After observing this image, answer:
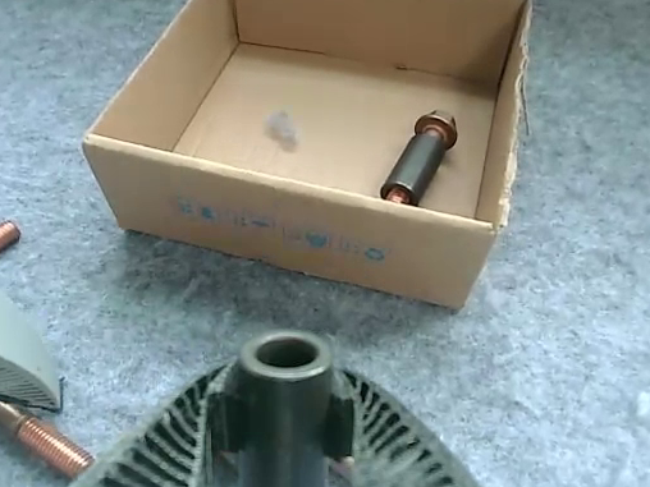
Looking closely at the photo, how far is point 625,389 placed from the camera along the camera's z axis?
211mm

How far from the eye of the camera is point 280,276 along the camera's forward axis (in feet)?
0.792

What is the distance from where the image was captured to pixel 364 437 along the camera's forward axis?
9.8 cm

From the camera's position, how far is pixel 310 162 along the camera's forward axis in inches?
10.99

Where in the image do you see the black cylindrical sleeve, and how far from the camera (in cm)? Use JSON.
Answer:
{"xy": [282, 440], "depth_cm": 10.5}

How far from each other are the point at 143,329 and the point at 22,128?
143 mm

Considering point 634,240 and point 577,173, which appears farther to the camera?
point 577,173

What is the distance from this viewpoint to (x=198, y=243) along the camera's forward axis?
24.7 centimetres

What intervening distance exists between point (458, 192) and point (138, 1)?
241 mm

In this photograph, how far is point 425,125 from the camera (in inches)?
10.74

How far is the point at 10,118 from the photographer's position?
0.994ft

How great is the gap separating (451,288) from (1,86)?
0.875 ft

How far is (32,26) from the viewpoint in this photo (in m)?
0.353

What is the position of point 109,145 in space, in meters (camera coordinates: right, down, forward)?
(-0.078, -0.036, 0.211)

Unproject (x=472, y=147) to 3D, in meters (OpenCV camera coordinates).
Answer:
(0.072, -0.047, 0.285)

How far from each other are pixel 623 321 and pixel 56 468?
0.216m

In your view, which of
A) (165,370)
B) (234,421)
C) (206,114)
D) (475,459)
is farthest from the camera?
(206,114)

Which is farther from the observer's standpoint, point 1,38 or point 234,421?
point 1,38
